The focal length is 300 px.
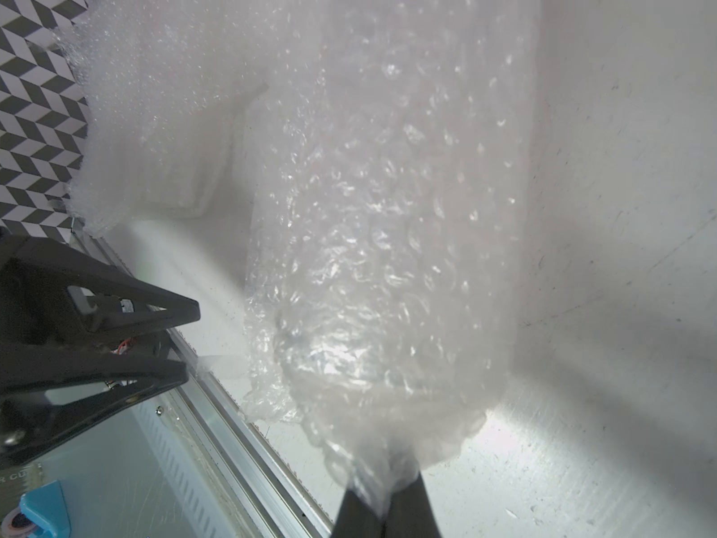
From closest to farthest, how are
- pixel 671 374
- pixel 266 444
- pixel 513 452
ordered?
pixel 671 374
pixel 513 452
pixel 266 444

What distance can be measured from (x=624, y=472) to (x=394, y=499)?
0.110m

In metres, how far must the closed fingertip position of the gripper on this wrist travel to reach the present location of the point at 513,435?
0.084

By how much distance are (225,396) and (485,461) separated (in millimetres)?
211

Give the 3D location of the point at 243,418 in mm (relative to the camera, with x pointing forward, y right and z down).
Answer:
(243, -94, 114)

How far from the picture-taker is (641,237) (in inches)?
4.57

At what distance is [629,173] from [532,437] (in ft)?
0.360

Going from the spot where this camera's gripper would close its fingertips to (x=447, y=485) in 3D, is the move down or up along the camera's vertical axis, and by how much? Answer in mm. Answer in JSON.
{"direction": "down", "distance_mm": 48}

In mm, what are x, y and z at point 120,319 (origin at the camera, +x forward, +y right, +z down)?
(179, -143, 28)

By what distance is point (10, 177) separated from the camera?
449mm

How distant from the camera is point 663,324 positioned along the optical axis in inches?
4.37

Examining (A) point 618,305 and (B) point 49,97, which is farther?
(B) point 49,97

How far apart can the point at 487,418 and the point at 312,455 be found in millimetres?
123

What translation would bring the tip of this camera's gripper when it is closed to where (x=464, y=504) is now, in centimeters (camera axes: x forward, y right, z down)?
(5.0, 5.1, 5.4)

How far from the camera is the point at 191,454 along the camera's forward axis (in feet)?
0.908

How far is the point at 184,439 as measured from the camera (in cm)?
28.4

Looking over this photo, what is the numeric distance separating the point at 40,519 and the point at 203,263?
0.467 m

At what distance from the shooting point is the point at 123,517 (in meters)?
0.334

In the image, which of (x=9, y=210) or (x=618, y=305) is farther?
(x=9, y=210)

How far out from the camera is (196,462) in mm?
272

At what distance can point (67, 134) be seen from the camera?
480mm

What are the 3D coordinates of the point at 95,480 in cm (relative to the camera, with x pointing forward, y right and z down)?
(37.5, -33.7, 25.1)

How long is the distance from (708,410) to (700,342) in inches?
0.86

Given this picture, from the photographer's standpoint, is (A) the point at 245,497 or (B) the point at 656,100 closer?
(B) the point at 656,100

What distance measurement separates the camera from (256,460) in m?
0.232

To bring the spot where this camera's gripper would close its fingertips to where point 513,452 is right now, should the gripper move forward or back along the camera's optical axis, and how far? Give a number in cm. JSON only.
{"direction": "forward", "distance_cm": 4.2}

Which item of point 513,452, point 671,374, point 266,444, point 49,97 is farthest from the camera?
point 49,97
